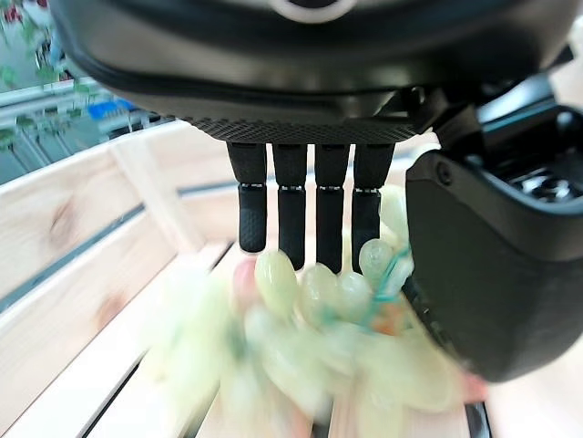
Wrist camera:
> Looking at this photo, would you say the spot at pixel [108, 156] is nearer to the camera than the spot at pixel [135, 362]? (yes/no)
No.
> What distance is the spot at pixel [37, 325] from the camera at? No need to be exact. Reply in plain English.
Roughly 21 centimeters from the viewpoint.
> Find the depth of the spot at pixel [390, 356]. No need to be exact. Reply in plain English.
It's about 12 centimeters away.
> Depth reading at the spot at pixel [518, 27]? No need to be exact. Reply in plain English.
The spot at pixel [518, 27] sits about 4 centimeters away.
> distance from camera to the spot at pixel [258, 118]? No need to be exact. Reply in plain English.
Its depth is about 6 centimeters.
